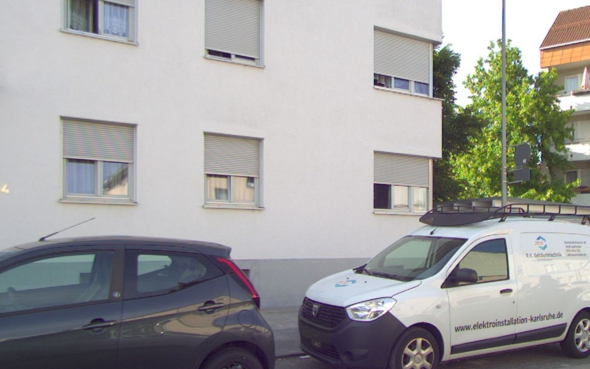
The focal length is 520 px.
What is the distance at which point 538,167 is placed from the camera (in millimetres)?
30023

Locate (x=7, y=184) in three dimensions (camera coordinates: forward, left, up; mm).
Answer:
(8812, 4524, -24)

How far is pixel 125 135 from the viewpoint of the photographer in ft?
31.9

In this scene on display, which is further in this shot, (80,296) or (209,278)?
(209,278)

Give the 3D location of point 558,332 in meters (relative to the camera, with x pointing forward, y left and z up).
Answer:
(6.27, -3.41, -1.83)

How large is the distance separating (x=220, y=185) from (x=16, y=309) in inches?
274

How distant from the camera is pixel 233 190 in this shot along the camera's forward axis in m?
10.7

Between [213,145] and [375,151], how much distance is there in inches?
147

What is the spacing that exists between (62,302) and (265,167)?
274 inches

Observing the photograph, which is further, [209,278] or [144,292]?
[209,278]

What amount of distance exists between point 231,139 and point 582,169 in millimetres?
26618

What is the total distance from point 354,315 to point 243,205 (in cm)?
556

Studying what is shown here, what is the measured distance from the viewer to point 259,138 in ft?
35.0

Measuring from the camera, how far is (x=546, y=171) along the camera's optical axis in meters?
30.1

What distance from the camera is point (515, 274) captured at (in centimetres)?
593

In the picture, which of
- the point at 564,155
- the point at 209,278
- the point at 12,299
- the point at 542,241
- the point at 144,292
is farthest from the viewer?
the point at 564,155

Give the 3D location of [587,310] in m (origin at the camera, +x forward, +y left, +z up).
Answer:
(6.49, -3.92, -1.61)

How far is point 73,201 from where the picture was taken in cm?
921

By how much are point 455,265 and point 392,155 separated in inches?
268

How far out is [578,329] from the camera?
251 inches

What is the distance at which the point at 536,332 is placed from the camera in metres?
6.04

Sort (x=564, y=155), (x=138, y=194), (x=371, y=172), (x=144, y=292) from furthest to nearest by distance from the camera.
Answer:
(x=564, y=155)
(x=371, y=172)
(x=138, y=194)
(x=144, y=292)

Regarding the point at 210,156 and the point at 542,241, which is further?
the point at 210,156
